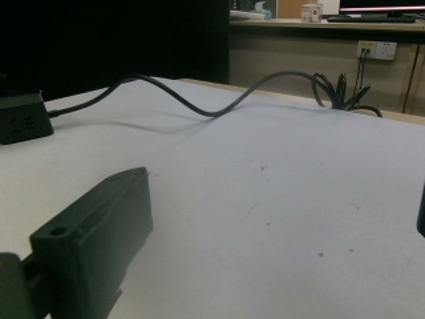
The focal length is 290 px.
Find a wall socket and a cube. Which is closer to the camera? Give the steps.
Wall socket: at (375, 49), depth ≈ 134.1 cm
Cube: at (17, 118), depth ≈ 35.4 cm
Depths: 35.4 < 134.1
Closer to the camera: cube
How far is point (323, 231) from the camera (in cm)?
21.3
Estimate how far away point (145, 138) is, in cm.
37.2
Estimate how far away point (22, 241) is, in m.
0.209
